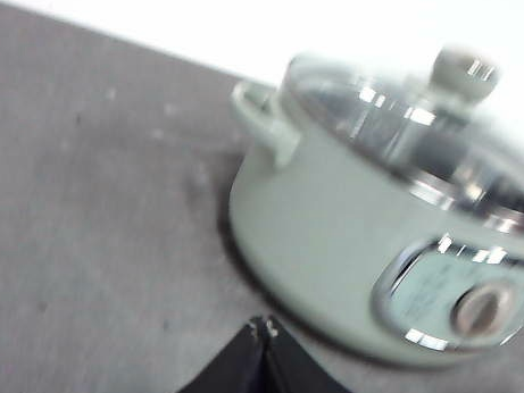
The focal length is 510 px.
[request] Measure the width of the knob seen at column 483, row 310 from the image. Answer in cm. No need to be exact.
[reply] Around 4 centimeters
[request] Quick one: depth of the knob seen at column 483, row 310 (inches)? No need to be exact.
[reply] Around 12 inches
